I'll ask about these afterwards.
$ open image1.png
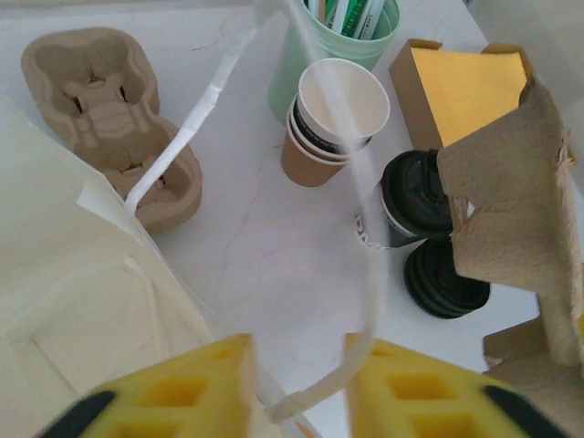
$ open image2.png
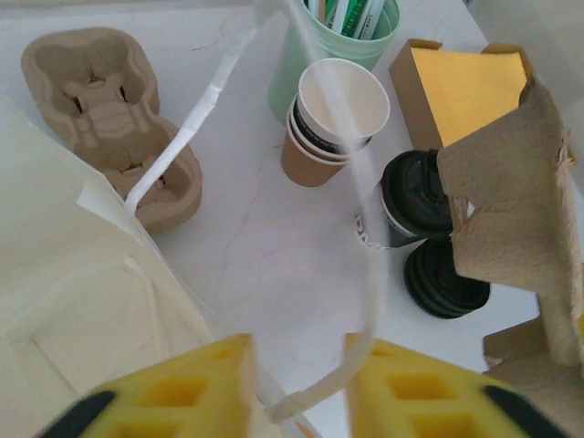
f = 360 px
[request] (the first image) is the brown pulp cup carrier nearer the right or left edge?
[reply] right
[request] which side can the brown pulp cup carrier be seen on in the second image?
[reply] right
